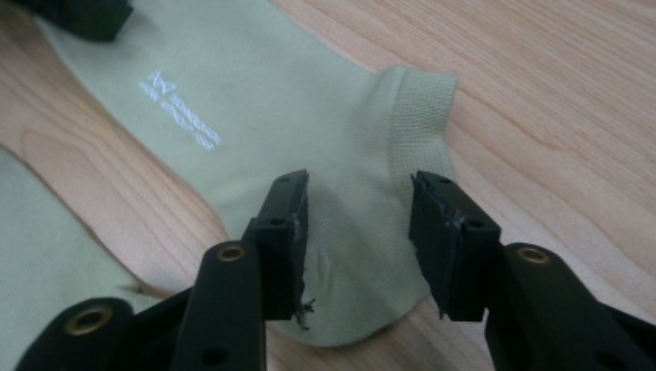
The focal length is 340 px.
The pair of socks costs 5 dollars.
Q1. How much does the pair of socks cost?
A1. The pair of socks costs 5 dollars.

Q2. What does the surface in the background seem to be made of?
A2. Wood or wood-look laminate

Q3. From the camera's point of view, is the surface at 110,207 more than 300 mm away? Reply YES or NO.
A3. NO

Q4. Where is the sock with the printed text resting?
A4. On the wood-grain surface

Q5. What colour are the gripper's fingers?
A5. Black

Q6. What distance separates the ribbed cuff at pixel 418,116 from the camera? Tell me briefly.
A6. The ribbed cuff at pixel 418,116 appears at a camera distance of 102 mm.

